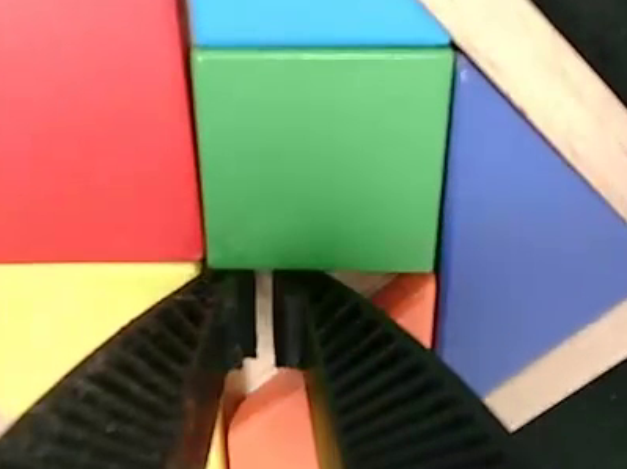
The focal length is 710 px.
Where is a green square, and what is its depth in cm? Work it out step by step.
Location: (324, 154)
Opposite edges: (200, 159), (443, 159)
Span in the image = 443 − 200 = 243 px
True span ≈ 4.0 cm
Distance = focal length × true span ÷ span in the image = 710 × 4.0 ÷ 243 = 11.7 cm
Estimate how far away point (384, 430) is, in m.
0.092
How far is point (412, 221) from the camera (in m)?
0.122
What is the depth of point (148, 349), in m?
0.104
